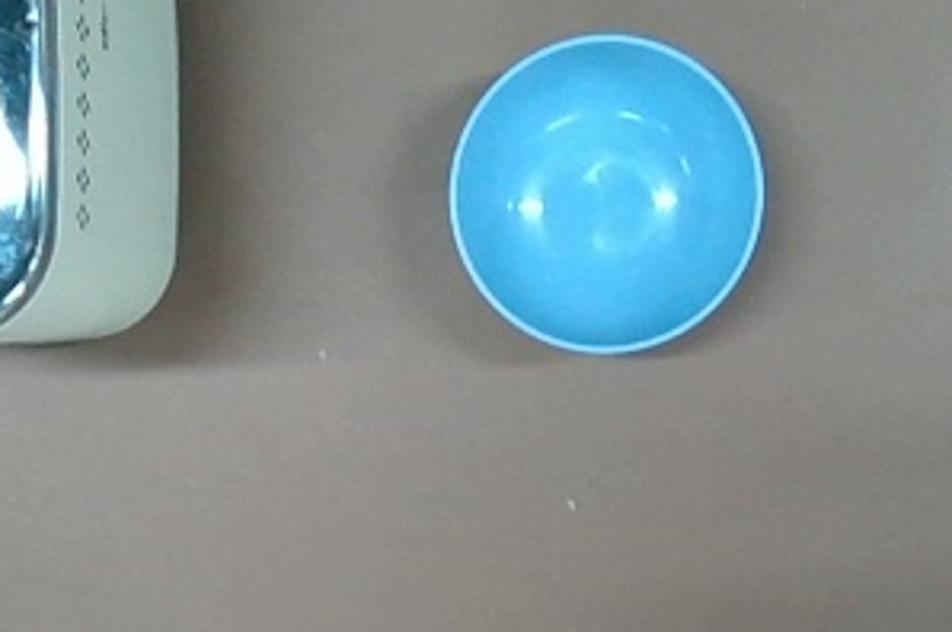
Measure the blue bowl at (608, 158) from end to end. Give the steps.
Actual size ≈ 13.8 cm
Opposite edges: (606, 36), (606, 352)
Size in the image = 352 - 36 = 316 px
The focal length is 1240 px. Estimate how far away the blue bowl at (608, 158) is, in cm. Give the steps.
Distance from the camera = focal length · actual size / size in the image = 1240 · 13.8 / 316 = 54.2 cm
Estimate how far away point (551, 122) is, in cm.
55.7
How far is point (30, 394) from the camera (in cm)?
59.9
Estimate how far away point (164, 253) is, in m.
0.552
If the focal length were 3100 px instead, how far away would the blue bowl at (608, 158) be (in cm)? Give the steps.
Distance from the camera = focal length · actual size / size in the image = 3100 · 13.8 / 316 = 135.4 cm
